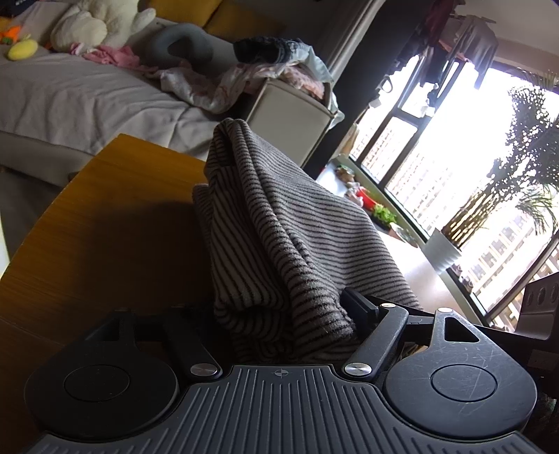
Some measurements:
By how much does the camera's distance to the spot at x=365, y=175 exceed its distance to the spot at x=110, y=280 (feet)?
10.1 feet.
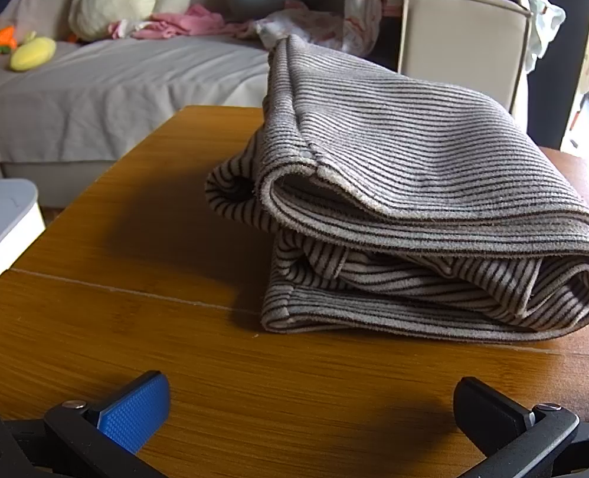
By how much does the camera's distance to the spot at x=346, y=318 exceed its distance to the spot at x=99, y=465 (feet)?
0.3 feet.
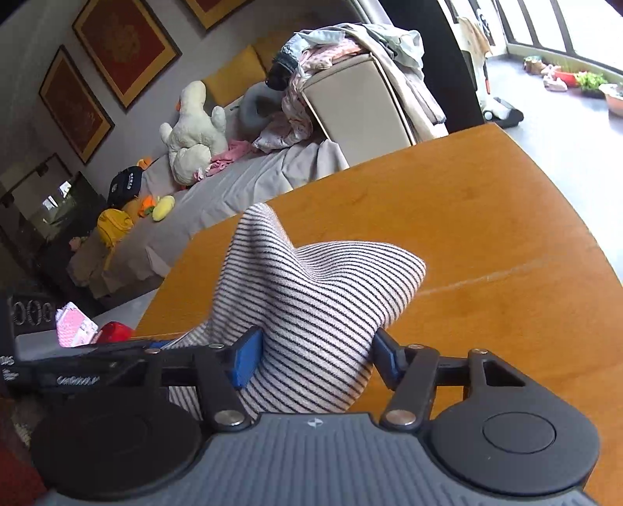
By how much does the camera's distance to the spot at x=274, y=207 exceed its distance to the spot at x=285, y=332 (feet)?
1.1 feet.
